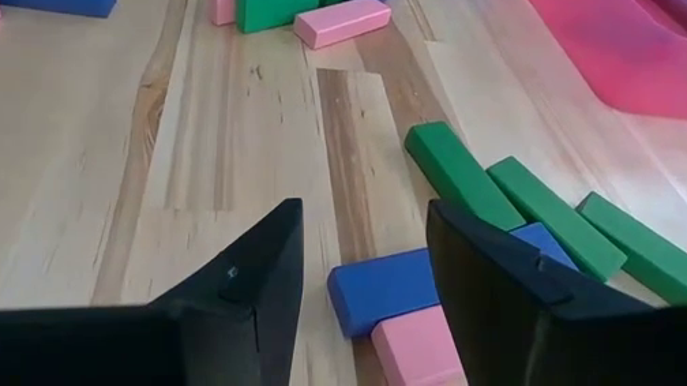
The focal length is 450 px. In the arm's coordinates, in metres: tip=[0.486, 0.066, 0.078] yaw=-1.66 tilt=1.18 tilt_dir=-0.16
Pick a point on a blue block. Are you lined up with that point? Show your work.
Blue block: pixel (387, 291)
Where the gripper would land, going straight down: (323, 350)
Offset right in the image ≈ 0.022 m
Offset up in the image ≈ 0.019 m
Image right, in the arm's axes = (cos(yaw), sin(yaw)) = (cos(-1.66), sin(-1.66)) = (-0.089, -0.996)
Image up, in the arm's axes = (-sin(yaw), cos(yaw)) = (0.996, -0.089)
Move = offset right * image right + offset up * image up = 0.022 * (-0.089, -0.996) + 0.019 * (0.996, -0.089) = (0.017, -0.024) m
Goal = tip + move = (0.486, 0.066) + (0.017, -0.024) = (0.503, 0.042) m
Length of the move = sqrt(0.017^2 + (-0.024)^2) = 0.029 m
Lined up (within 0.02 m)? 0.029 >= 0.02, so no
